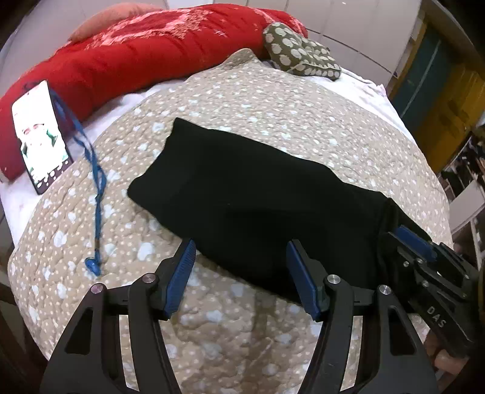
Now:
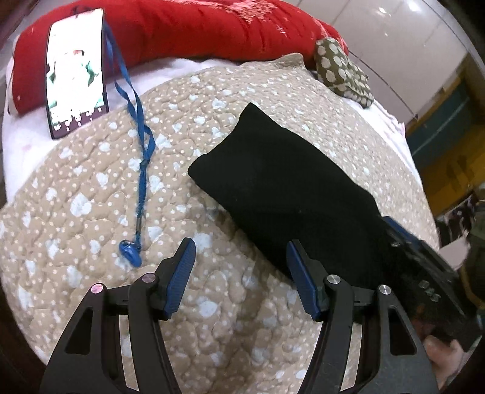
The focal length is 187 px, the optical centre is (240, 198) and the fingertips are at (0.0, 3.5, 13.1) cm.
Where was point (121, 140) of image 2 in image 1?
[82, 183]
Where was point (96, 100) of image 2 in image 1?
[61, 156]
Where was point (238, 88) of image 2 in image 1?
[177, 105]
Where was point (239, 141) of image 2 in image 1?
[167, 156]
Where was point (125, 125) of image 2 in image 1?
[85, 169]
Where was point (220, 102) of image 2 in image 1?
[159, 124]
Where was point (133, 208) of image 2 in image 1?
[93, 233]
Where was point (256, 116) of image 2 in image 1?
[184, 128]
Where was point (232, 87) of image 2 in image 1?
[171, 106]
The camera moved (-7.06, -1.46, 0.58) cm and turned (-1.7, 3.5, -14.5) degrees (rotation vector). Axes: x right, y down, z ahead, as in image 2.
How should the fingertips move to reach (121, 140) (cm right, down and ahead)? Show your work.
Match in image 1: (82, 183)
Lens distortion: too large to triangulate
Depth by eye ~ 13.8 cm
Right of the camera ~ -10.7 cm
Down from the camera ~ -5.2 cm
From the fingertips = (right, down, depth) - fingertips = (-10.7, -5.2, 13.8) - (0.0, 3.5, 13.1) = (-10.7, -8.7, 0.7) cm
Between the fingers? no
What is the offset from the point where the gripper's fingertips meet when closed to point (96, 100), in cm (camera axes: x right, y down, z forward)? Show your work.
Match in image 1: (61, 156)
Lens distortion: too large to triangulate
Depth by eye ~ 13.6 cm
Right of the camera ~ -15.6 cm
Down from the camera ~ -10.6 cm
From the fingertips = (right, down, depth) - fingertips = (-15.6, -10.6, 13.6) - (0.0, 3.5, 13.1) = (-15.6, -14.1, 0.5) cm
Between the fingers? no
